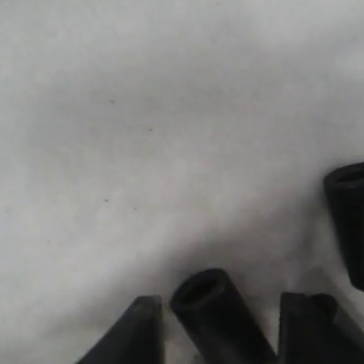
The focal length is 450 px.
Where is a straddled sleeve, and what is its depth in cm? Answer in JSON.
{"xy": [223, 333], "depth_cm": 12.1}
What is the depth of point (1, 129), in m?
0.112
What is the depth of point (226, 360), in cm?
12.3
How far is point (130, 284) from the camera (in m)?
0.129
